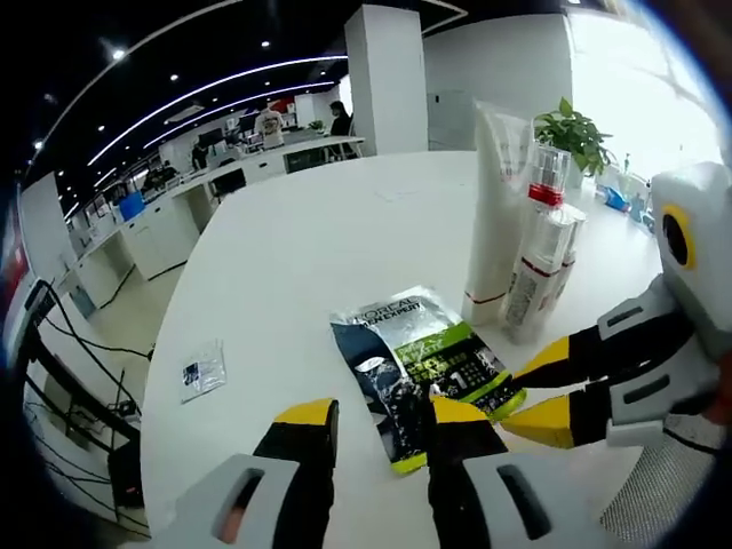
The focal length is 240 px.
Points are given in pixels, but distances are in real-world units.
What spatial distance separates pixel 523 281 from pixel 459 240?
0.624ft

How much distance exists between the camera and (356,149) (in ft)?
7.876

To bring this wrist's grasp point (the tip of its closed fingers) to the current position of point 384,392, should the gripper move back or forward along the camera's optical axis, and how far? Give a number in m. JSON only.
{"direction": "forward", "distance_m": 0.048}

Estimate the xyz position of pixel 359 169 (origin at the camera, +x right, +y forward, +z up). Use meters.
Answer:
(-0.060, 0.768, 0.416)

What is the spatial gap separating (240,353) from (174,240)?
2.512 m

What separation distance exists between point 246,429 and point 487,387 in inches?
7.75

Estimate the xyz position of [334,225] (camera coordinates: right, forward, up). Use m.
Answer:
(-0.074, 0.409, 0.111)

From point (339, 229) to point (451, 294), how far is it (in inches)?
8.98

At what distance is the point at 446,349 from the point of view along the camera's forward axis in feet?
0.649

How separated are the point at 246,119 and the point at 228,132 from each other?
17.21 inches

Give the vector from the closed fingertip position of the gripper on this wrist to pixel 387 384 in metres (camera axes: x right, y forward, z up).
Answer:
(0.010, 0.053, -0.023)

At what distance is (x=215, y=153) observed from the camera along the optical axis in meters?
2.789

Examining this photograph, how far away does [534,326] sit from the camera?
0.182 meters

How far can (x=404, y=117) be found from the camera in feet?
7.107

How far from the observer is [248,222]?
48.7 cm

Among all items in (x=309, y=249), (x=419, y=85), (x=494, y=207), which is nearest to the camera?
(x=494, y=207)

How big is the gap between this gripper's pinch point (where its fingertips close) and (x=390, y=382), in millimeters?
60

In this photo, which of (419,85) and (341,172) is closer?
(341,172)

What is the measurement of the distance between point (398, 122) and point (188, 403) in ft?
9.322

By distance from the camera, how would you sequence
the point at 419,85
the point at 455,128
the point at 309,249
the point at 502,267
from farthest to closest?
1. the point at 455,128
2. the point at 419,85
3. the point at 309,249
4. the point at 502,267

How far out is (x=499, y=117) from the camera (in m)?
0.106

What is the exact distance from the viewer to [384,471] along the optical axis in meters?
0.129

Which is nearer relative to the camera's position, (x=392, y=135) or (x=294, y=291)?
(x=294, y=291)

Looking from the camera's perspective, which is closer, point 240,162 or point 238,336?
point 238,336

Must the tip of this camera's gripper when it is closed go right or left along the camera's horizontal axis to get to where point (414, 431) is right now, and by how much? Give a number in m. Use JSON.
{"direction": "right", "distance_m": 0.029}

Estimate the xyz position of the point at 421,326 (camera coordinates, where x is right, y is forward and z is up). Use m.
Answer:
(0.041, 0.220, -0.035)

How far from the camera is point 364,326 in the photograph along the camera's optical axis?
22.5 centimetres
